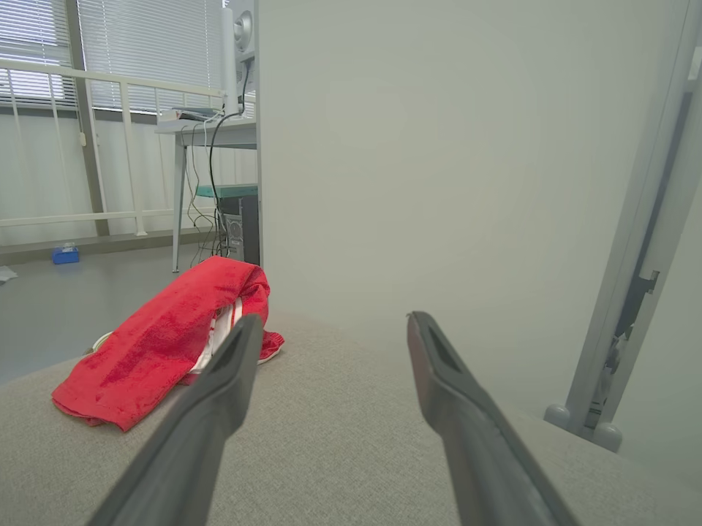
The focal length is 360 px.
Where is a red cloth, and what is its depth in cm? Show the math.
Pixel: (120, 380)
Endpoints: (74, 416), (260, 268)
Size in the image = √((260 − 74)² + (416 − 268)²) = 238 px
True size ≈ 25.1 cm
Depth = focal length × true size ÷ size in the image = 360 × 25.1 ÷ 238 = 38.0 cm
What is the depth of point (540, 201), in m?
0.56
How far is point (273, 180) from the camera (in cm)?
106.6
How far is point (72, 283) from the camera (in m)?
1.73
